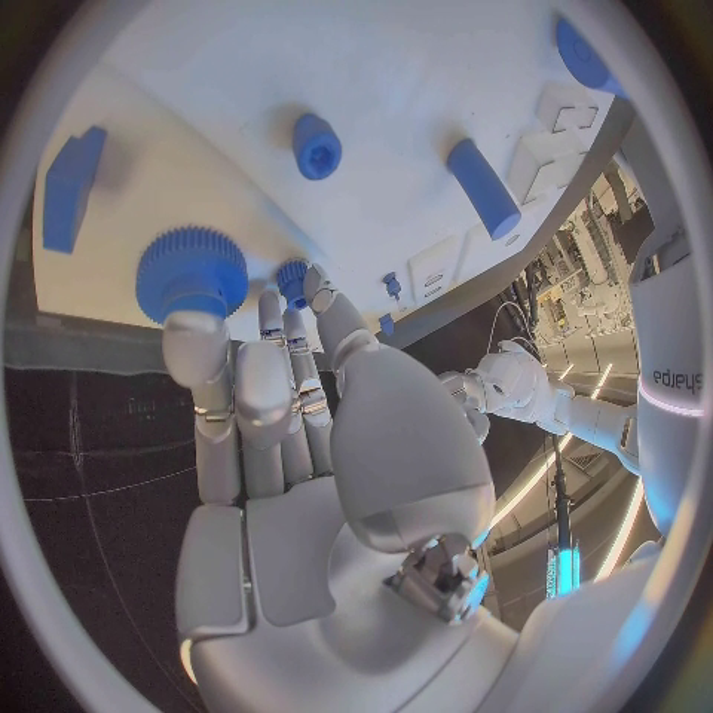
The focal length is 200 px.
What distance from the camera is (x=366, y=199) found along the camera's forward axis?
0.085m

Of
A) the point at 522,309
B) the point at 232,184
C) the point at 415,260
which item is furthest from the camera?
the point at 522,309

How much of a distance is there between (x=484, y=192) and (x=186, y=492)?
0.795 meters

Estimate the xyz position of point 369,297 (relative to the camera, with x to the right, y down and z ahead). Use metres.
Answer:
(0.021, -0.052, 0.215)

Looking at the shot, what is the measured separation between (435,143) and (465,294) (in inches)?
15.27

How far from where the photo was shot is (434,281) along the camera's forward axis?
0.225 m

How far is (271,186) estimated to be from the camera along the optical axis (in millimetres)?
60

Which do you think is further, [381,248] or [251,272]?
[381,248]

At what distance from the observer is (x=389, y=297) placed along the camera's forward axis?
24.0cm

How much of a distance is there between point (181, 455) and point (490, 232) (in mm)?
805

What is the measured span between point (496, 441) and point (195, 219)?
1476mm

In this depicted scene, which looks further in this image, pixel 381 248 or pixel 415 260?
pixel 415 260

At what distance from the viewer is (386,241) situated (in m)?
0.135

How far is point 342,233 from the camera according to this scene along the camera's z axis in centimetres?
10.1

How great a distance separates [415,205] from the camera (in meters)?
0.101

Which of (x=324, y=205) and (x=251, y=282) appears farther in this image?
(x=251, y=282)

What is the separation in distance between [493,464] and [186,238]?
4.926 feet

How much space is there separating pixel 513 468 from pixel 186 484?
1.749m

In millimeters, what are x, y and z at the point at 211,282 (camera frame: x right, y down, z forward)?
(-66, -28, 79)

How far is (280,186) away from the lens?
6.2 centimetres

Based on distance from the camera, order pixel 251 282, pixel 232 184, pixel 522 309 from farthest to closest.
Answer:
1. pixel 522 309
2. pixel 251 282
3. pixel 232 184

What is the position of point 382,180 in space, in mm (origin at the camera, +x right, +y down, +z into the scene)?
(15, -64, 77)

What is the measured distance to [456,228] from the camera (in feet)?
0.497
